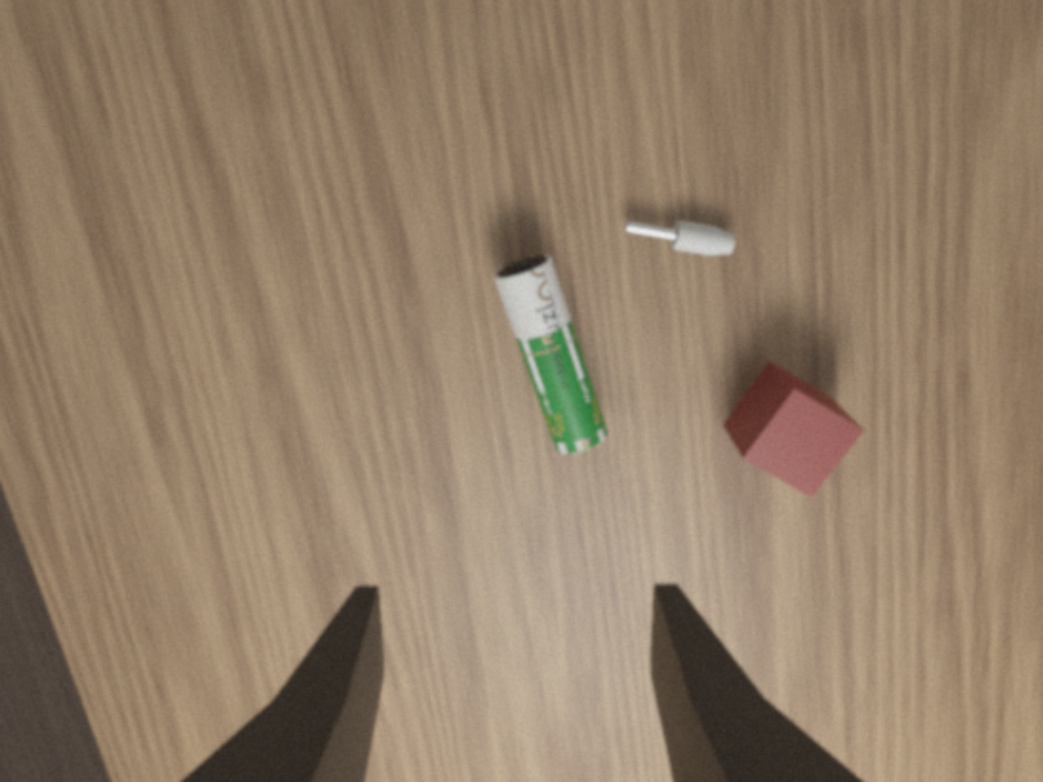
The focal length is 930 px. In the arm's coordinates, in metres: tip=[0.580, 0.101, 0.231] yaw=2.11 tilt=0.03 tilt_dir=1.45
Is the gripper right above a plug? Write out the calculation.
Plug: at (688, 236)
Where the gripper would land: (499, 293)
Error right in the picture ~ 0.065 m
Error up in the picture ~ 0.022 m
Picture right, in the arm's axes = (cos(yaw), sin(yaw)) = (cos(2.11), sin(2.11)) = (-0.513, 0.858)
Picture up, in the arm's axes = (-sin(yaw), cos(yaw)) = (-0.858, -0.513)
Move = error right * picture right + error up * picture up = 0.065 * (-0.513, 0.858) + 0.022 * (-0.858, -0.513) = (-0.052, 0.044) m
Target = tip + move = (0.580, 0.101) + (-0.052, 0.044) = (0.528, 0.145) m
Length of the move = sqrt((-0.052)**2 + 0.044**2) = 0.068 m
Lined up (within 0.02 m)? 0.068 >= 0.02, so no
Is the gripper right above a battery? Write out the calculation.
Battery: at (552, 352)
Where the gripper would land: (499, 293)
Error right in the picture ~ 0.019 m
Error up in the picture ~ -0.016 m
Picture right, in the arm's axes = (cos(yaw), sin(yaw)) = (cos(2.11), sin(2.11)) = (-0.513, 0.858)
Picture up, in the arm's axes = (-sin(yaw), cos(yaw)) = (-0.858, -0.513)
Move = error right * picture right + error up * picture up = 0.019 * (-0.513, 0.858) + (-0.016) * (-0.858, -0.513) = (0.004, 0.025) m
Target = tip + move = (0.580, 0.101) + (0.004, 0.025) = (0.584, 0.126) m
Length of the move = sqrt(0.004**2 + 0.025**2) = 0.025 m
Lined up (within 0.02 m)? 0.025 >= 0.02, so no
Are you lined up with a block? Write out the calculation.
Block: at (790, 429)
Where the gripper would land: (499, 293)
Error right in the picture ~ 0.101 m
Error up in the picture ~ -0.042 m
Picture right, in the arm's axes = (cos(yaw), sin(yaw)) = (cos(2.11), sin(2.11)) = (-0.513, 0.858)
Picture up, in the arm's axes = (-sin(yaw), cos(yaw)) = (-0.858, -0.513)
Move = error right * picture right + error up * picture up = 0.101 * (-0.513, 0.858) + (-0.042) * (-0.858, -0.513) = (-0.016, 0.108) m
Target = tip + move = (0.580, 0.101) + (-0.016, 0.108) = (0.564, 0.209) m
Length of the move = sqrt((-0.016)**2 + 0.108**2) = 0.109 m
Lined up (within 0.02 m)? 0.109 >= 0.02, so no
